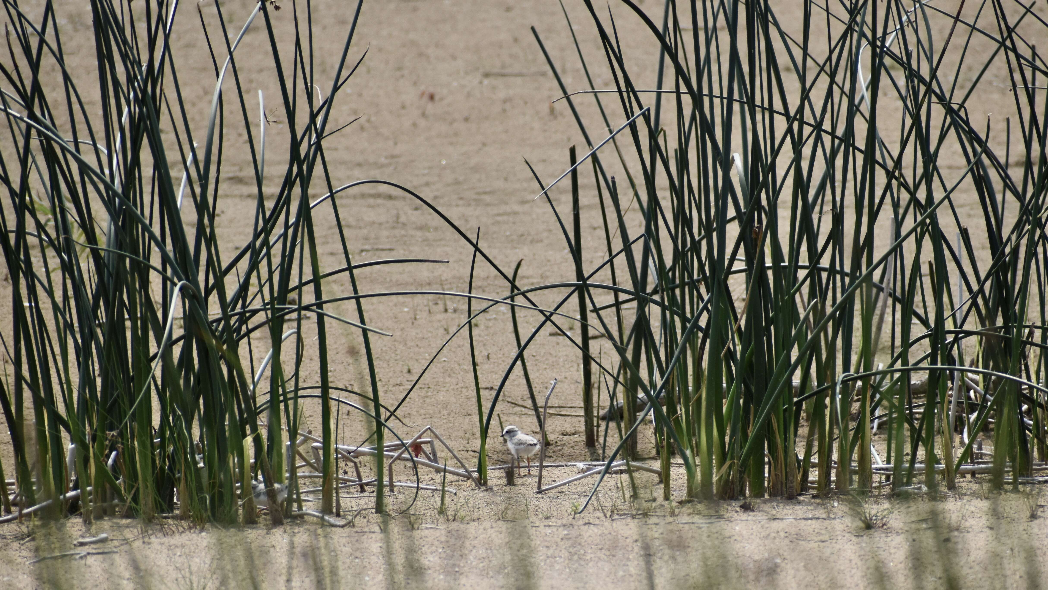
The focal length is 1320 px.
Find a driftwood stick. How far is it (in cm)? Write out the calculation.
Pixel: (70, 555)
Endpoints: (29, 562), (115, 551)
Apparent size = sqrt((115 - 29)^2 + (562 - 551)^2) = 87 px
True size ≈ 14.5 cm
Depth = focal length * true size / apparent size = 1320 * 14.5 / 87 = 220.0 cm
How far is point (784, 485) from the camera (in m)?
2.448
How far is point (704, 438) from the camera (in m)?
2.403
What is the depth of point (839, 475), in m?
2.453
